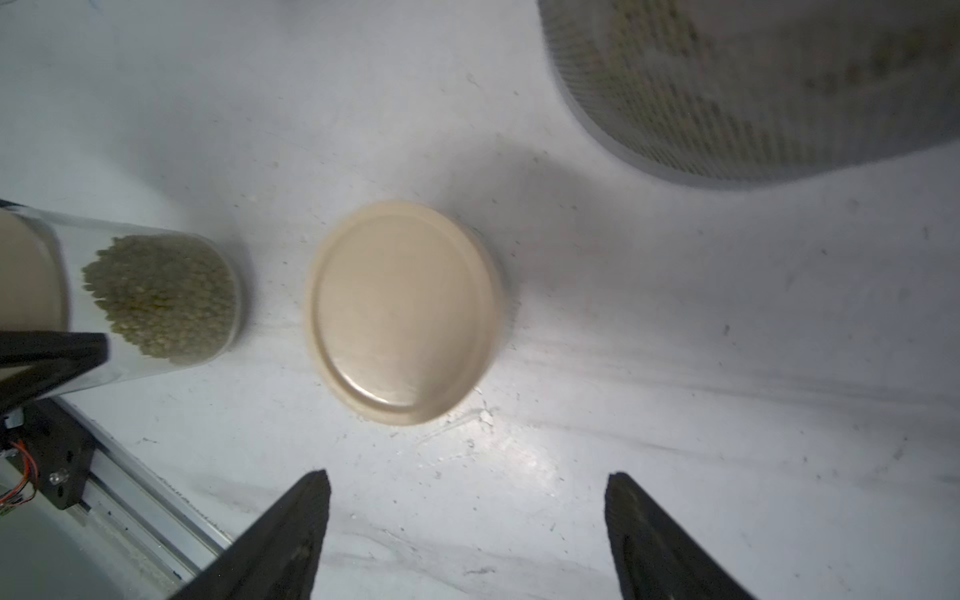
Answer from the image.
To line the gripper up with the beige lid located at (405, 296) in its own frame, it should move 2.4 cm left and 3.3 cm up.
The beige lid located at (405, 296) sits 6.4 cm from the gripper's fingertips.
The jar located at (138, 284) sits 19.1 cm from the gripper's fingertips.
